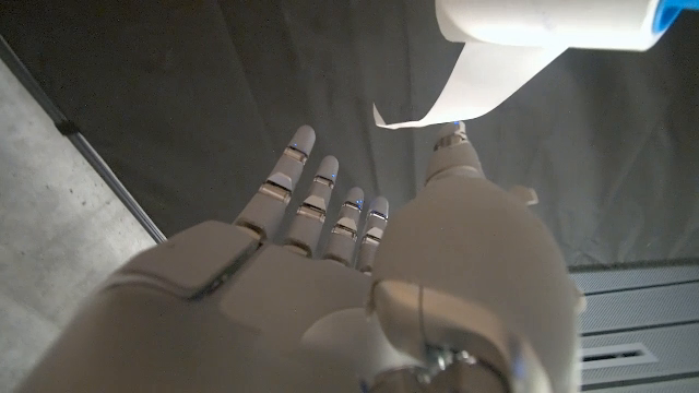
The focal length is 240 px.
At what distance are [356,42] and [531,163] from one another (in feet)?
1.42

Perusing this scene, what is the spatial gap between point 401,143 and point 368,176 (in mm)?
98

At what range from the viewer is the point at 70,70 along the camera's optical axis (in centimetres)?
43.4

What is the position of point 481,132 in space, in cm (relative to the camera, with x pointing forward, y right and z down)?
(48.9, 25.6, -13.5)

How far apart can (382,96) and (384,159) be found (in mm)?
121

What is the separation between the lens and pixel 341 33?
399mm

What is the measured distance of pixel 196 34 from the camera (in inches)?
15.88

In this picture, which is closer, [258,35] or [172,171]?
[258,35]

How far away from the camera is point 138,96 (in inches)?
18.02

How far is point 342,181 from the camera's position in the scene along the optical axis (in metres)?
0.56

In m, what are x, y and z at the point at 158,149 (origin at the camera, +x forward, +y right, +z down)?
(0.516, -0.415, -0.110)

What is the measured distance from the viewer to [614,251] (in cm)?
66.6

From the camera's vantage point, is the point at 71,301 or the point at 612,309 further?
the point at 612,309

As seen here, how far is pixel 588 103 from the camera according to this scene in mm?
457

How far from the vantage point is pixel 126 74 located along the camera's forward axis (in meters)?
0.44

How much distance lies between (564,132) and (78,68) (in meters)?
0.92

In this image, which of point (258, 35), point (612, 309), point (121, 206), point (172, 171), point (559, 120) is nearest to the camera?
point (258, 35)

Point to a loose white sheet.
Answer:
(464, 93)
